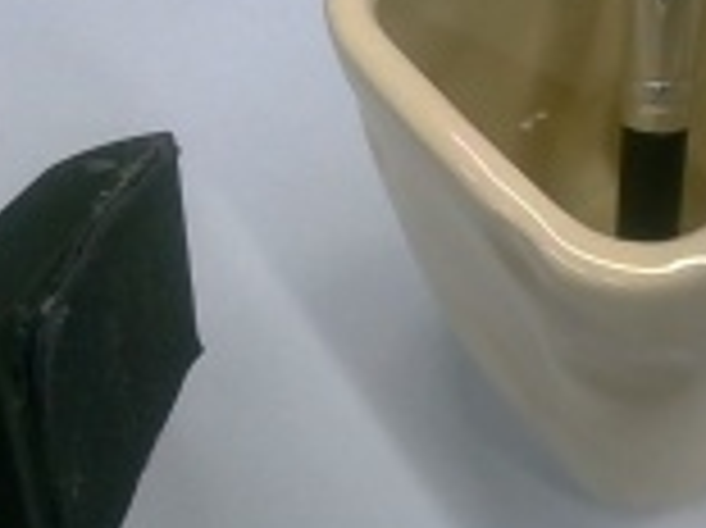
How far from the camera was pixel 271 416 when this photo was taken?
240 millimetres

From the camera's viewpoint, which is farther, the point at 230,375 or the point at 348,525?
the point at 230,375

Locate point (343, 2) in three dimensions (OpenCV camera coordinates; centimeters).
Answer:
(-0.1, -4.0, 15.1)

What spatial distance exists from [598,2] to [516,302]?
0.234 ft

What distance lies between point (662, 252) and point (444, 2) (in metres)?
0.071

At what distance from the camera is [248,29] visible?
30.5 cm

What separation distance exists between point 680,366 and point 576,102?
0.265 ft

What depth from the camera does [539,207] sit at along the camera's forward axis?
12.6 centimetres

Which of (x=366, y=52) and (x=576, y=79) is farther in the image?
(x=576, y=79)

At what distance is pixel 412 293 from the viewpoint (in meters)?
0.247

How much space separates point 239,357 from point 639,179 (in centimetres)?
11.2

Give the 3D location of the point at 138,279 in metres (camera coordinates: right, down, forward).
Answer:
(-0.019, 0.001, 0.091)

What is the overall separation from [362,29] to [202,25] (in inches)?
6.83

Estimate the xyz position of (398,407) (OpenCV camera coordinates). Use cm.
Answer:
(1.1, 3.3, 23.3)

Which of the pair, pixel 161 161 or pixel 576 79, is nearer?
pixel 161 161

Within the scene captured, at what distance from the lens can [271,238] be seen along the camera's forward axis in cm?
26.5

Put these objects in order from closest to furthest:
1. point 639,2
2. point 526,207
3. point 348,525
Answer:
point 526,207, point 639,2, point 348,525

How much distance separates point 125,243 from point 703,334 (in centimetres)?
8.0

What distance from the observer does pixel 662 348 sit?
13.3cm

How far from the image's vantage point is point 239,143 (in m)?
0.284

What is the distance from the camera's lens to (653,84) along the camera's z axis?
0.570ft

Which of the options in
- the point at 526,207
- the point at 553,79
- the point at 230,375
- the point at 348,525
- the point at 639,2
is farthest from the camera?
the point at 230,375

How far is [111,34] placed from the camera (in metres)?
0.317
